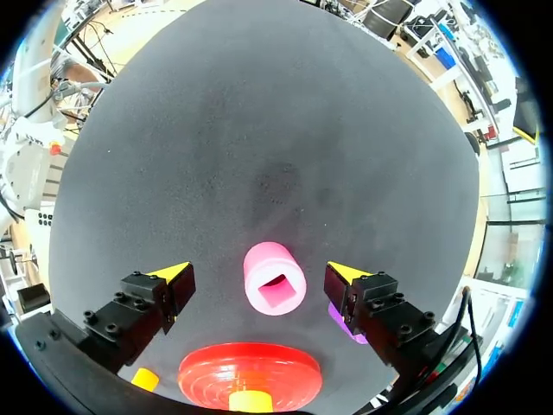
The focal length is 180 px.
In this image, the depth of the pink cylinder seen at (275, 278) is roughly 9.7 centimetres.
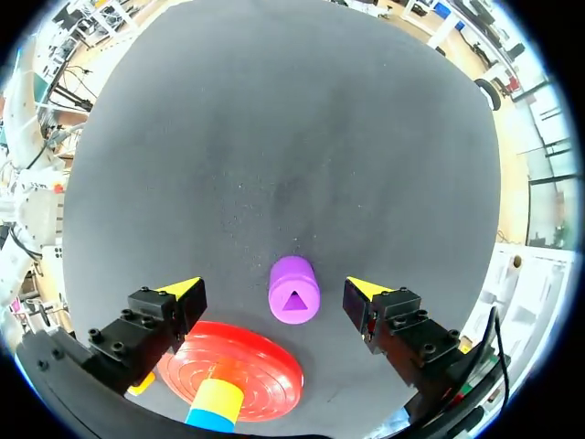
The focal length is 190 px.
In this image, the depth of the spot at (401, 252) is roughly 14.8 centimetres.
